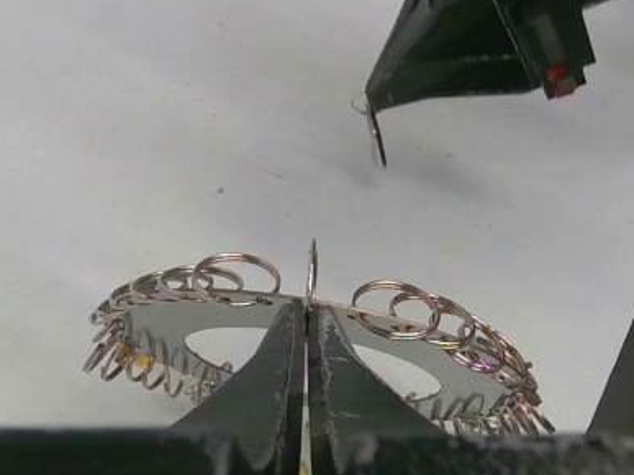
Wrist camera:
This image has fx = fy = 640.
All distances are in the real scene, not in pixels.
Distance (the spot at column 0, row 333, the spot at column 171, row 113)	17 centimeters
estimated 3D distance, the spot at column 398, row 77 to the spot at column 489, row 446	28 centimeters
distance from camera to the spot at column 267, row 138	41 centimeters
dist the spot at column 541, row 161 to the spot at column 267, row 138	17 centimeters
more remote of the spot at column 0, row 333 and the spot at column 489, row 446	the spot at column 0, row 333
distance from camera to the spot at column 561, row 61	26 centimeters
nearer the camera, the spot at column 398, row 77 or the spot at column 171, row 113	the spot at column 398, row 77
